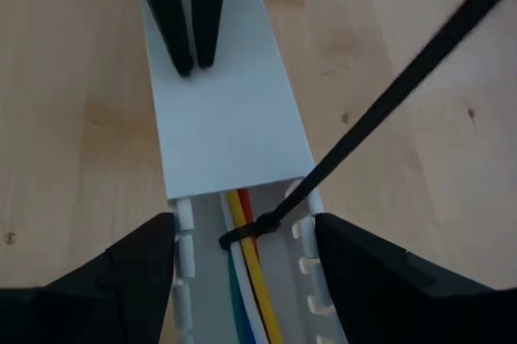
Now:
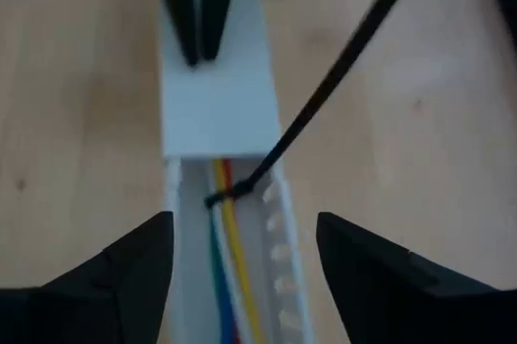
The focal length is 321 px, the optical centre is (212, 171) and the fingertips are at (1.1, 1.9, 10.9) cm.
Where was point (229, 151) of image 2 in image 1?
[243, 185]
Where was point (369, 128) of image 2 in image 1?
[415, 145]
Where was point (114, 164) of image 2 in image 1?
[114, 202]
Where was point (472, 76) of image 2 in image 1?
out of view
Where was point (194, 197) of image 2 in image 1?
[210, 236]
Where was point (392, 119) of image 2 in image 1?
[442, 131]
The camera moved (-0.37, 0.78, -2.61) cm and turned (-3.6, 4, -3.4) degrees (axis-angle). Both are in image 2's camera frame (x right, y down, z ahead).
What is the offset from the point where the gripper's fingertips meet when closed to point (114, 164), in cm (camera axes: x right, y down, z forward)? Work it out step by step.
Same point in image 1: (114, 202)
Lens distortion: small
Without the rotation = (114, 202) rotated by (3.6, -4, 3.4) degrees = (88, 176)
Disparity in x = 88 - 114 = -26 px
Pixels from centre = 88 - 212 = -124 px
Depth = (focal length × move right - pixels from centre × move ahead) / disparity = (321 × (-0.37) - (-124) × (-2.61)) / (-26) = (-118.77 - 323.64) / (-26) = -442.41 / (-26) = 17.0 cm
Right of the camera = (x - centre x) × depth / focal length = (114 - 212) × 17.0 / 321 = -5.2 cm
Down from the camera = (y - centre y) × depth / focal length = (164 - 171) × 17.0 / 321 = -0.4 cm
Offset = (right, down, depth) - fingertips = (-5.2, -0.4, 17.0) - (1.1, 1.9, 10.9) = (-6.3, -2.3, 6.1) cm
Would the fingertips close on that exact spot? no
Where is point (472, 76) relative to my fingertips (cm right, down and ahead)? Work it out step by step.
Same point in image 1: out of view, so can't triangulate
Depth by eye ≈ 21.9 cm
Right of the camera ≈ 18.0 cm
Down from the camera ≈ -6.5 cm
Offset = (right, down, depth) - fingertips = (18.0, -6.5, 21.9) - (1.1, 1.9, 10.9) = (16.9, -8.4, 11.0) cm
Would the fingertips close on that exact spot? no
